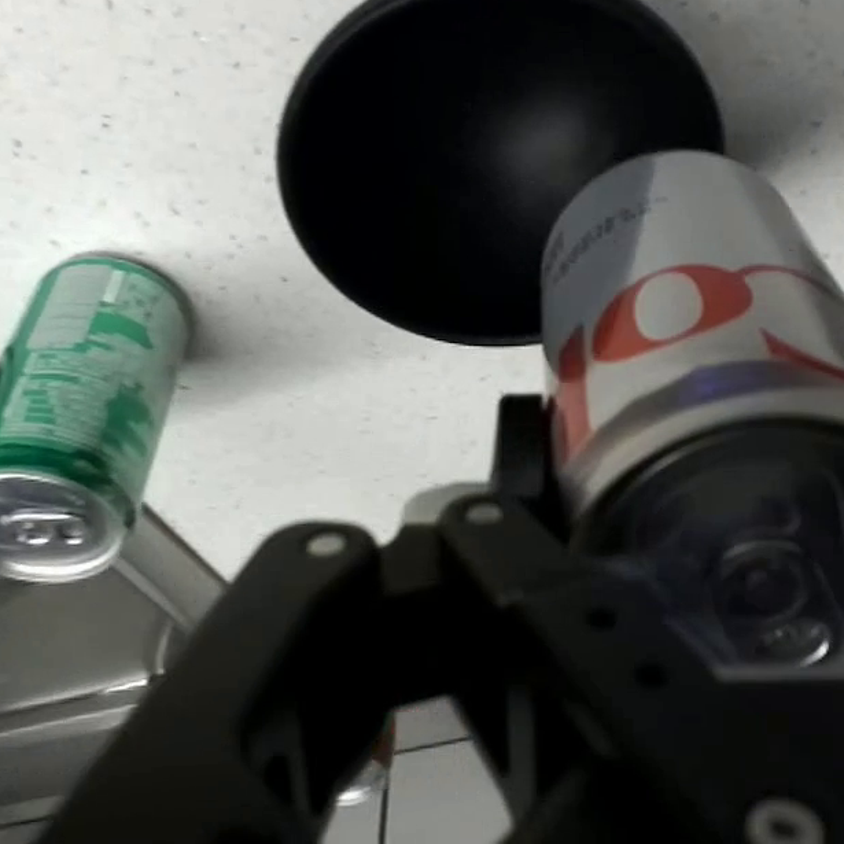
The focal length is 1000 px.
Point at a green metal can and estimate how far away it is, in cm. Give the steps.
Position in the image: (81, 384)
Edge pixels: (1, 575), (150, 266)
Apparent span = √((150 - 1)² + (575 - 266)²) = 343 px
Physical span ≈ 11.4 cm
Distance from the camera = focal length × physical span / apparent span = 1000 × 11.4 / 343 = 33.2 cm
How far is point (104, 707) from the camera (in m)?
0.604
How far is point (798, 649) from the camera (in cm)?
14.3
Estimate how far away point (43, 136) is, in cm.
33.0
